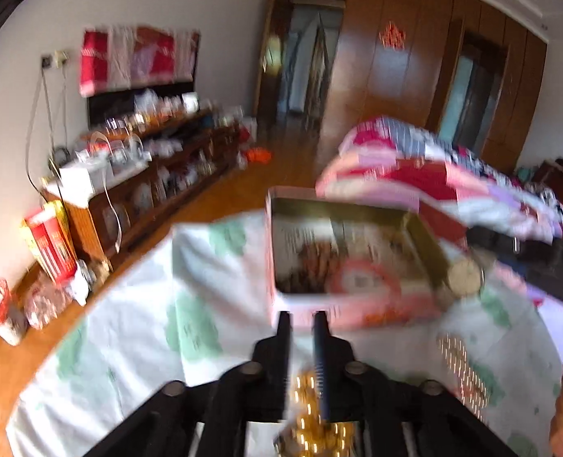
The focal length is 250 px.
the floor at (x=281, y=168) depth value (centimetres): 218.9
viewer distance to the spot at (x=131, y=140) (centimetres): 94.4
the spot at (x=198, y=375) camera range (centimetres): 15.8
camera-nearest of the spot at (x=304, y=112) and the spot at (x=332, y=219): spot at (x=332, y=219)
